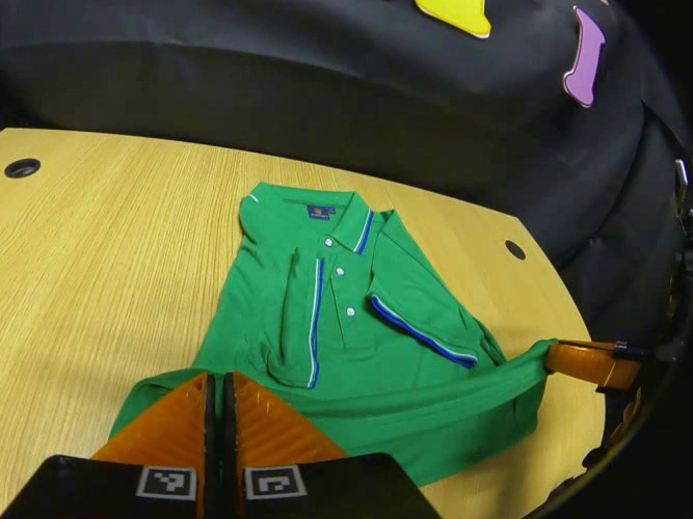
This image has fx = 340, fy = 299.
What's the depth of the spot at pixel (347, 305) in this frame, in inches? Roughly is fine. approximately 12 inches
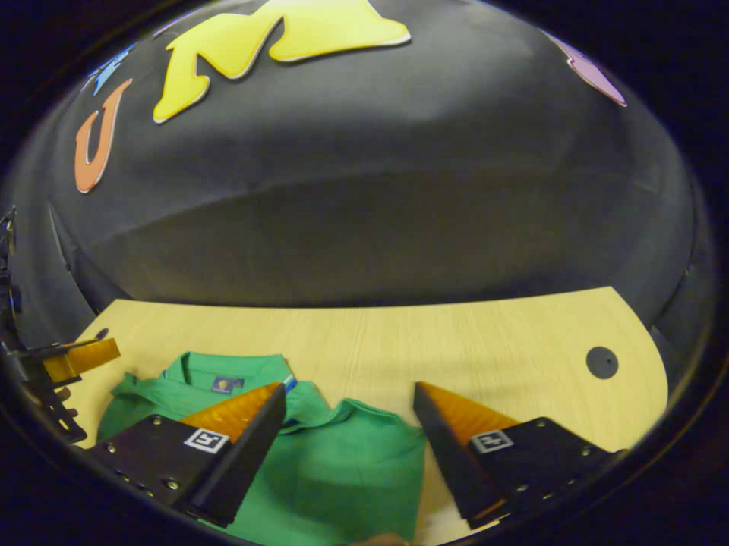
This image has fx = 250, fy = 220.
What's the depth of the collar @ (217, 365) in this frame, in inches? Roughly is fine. approximately 9 inches
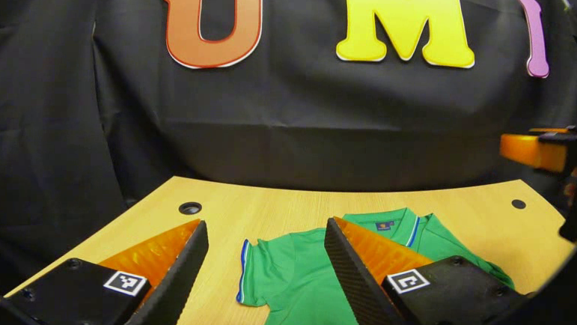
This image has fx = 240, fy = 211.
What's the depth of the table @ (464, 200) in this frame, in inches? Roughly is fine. approximately 18 inches
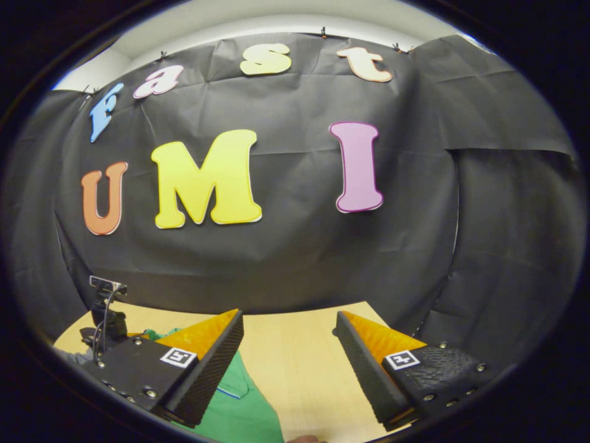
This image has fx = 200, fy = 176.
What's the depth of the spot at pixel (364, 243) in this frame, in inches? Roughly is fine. approximately 23 inches
